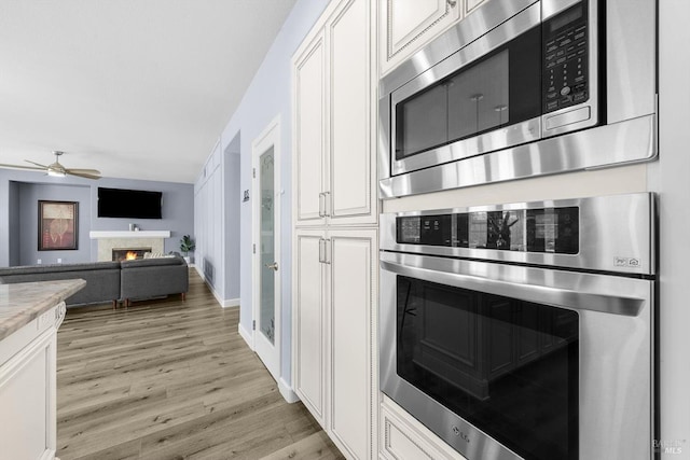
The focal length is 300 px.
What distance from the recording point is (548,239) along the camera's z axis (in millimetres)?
653

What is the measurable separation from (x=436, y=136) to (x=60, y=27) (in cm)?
298

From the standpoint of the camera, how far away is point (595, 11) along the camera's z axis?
0.57 meters

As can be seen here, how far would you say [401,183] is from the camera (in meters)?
1.06

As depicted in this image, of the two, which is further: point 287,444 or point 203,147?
point 203,147

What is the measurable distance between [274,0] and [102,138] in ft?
14.7

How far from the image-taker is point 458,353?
873 millimetres

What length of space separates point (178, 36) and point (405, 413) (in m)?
2.98

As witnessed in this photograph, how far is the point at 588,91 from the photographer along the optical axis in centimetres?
58

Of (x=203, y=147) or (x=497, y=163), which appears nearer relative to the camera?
(x=497, y=163)

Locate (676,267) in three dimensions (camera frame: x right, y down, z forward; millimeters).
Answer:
(553, 63, 498)

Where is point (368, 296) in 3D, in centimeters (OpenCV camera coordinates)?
(10, 28, 127)

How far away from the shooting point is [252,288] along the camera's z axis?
2.93 m

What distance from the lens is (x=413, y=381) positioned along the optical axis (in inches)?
40.7

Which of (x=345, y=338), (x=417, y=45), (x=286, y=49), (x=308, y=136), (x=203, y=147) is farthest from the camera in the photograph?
(x=203, y=147)

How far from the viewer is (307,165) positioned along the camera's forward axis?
1.78 meters

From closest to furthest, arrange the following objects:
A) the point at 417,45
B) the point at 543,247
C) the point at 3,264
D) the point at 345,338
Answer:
1. the point at 543,247
2. the point at 417,45
3. the point at 345,338
4. the point at 3,264

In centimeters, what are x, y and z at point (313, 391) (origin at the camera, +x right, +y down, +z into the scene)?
(-19, 94, 174)

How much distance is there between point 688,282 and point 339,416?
1.44m

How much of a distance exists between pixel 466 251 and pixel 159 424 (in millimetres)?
2110

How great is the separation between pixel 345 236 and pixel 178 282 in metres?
4.58

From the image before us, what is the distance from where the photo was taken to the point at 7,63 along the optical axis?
2.67 metres

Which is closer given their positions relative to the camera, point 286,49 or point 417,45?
point 417,45
